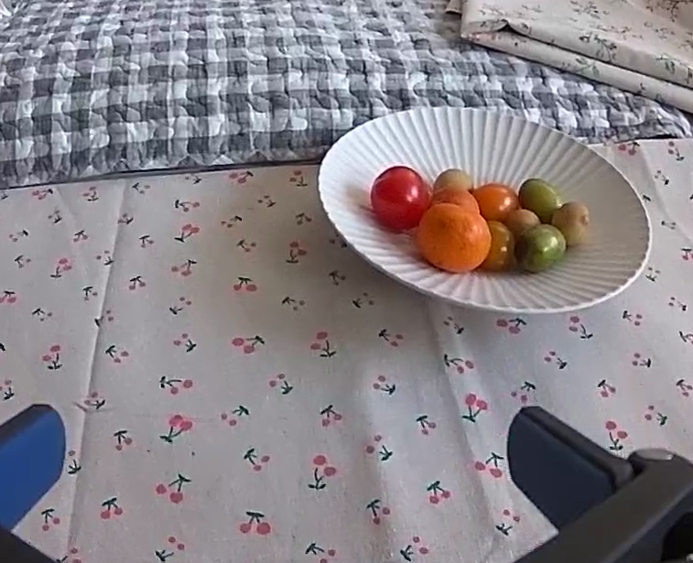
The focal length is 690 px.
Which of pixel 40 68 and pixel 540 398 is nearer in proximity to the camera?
pixel 540 398

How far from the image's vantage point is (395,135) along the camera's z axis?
481mm

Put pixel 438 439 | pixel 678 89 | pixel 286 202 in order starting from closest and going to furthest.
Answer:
1. pixel 438 439
2. pixel 286 202
3. pixel 678 89

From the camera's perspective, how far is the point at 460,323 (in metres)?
0.40

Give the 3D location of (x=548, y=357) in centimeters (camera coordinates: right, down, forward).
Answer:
(11.6, 4.4, 37.8)

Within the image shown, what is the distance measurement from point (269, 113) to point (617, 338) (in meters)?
0.30

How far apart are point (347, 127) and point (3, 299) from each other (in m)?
0.28

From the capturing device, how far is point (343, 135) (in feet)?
1.51

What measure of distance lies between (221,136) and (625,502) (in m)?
0.46

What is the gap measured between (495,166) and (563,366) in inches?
6.81

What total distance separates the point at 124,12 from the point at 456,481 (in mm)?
513

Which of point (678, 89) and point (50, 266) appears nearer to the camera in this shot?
point (50, 266)

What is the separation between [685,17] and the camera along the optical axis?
2.010 ft

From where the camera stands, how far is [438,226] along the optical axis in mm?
385

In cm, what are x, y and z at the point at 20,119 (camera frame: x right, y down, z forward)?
(-25.6, -12.7, 48.3)

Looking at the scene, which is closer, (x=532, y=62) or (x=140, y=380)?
(x=140, y=380)

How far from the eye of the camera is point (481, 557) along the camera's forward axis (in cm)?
28.4

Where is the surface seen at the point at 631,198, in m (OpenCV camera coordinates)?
(0.193, -0.054, 0.431)

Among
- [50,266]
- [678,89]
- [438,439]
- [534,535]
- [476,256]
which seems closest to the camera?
[534,535]

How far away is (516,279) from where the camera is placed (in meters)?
0.40

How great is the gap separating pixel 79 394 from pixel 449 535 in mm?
206

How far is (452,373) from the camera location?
36.6 centimetres

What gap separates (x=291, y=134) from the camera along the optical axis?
0.50m
